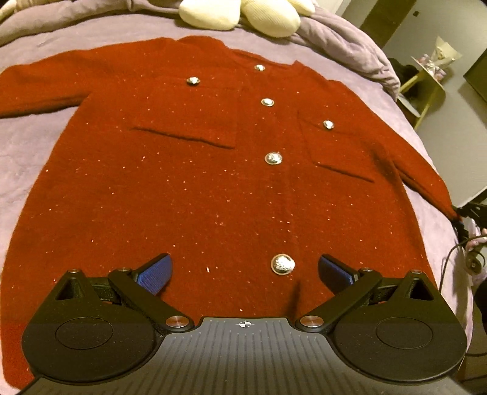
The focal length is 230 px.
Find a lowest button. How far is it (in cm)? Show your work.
Pixel: (282, 264)
Endpoints: (271, 259), (293, 270)
Apparent size = √((293 − 271)² + (270 − 259)²) = 25 px
Real size ≈ 1.9 cm
Depth = focal length × real size ÷ apparent size = 230 × 1.9 ÷ 25 = 17.5 cm
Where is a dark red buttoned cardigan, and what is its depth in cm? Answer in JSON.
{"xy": [195, 188], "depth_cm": 19.1}
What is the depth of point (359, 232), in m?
0.225
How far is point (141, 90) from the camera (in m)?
0.234
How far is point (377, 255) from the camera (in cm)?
21.7
